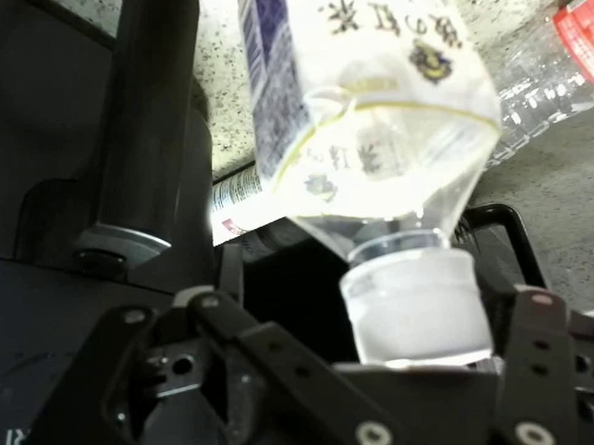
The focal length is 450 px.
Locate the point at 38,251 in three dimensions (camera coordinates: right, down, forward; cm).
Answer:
(-10.2, 1.1, 17.2)

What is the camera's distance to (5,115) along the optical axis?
18.0 cm

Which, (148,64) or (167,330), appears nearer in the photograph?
(167,330)

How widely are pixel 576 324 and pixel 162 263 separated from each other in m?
0.17

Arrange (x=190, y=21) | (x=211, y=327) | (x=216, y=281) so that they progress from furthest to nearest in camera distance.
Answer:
(x=190, y=21), (x=216, y=281), (x=211, y=327)

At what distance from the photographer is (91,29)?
0.24 m

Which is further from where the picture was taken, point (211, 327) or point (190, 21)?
point (190, 21)

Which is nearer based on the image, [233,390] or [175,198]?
[233,390]

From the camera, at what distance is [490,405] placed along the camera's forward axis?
0.295ft

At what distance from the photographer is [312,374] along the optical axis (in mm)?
86

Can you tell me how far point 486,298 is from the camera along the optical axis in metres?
0.14

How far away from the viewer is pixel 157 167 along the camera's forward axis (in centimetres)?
17.1

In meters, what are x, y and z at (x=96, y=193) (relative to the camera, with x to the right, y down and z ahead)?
(-0.071, -0.010, 0.156)

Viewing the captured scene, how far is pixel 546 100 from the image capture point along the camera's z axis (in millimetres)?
296

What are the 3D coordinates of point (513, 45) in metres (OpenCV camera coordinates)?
(0.142, -0.117, 0.312)

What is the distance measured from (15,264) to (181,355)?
0.10 metres

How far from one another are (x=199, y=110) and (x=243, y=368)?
0.27 metres

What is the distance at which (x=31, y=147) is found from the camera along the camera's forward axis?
0.610 feet

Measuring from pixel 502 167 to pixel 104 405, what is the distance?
0.47 metres

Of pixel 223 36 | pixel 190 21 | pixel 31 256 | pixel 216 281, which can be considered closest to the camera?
pixel 216 281

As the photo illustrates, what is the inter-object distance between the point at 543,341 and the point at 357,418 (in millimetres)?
51

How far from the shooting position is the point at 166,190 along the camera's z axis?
6.84 inches

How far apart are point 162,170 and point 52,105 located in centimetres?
7.4
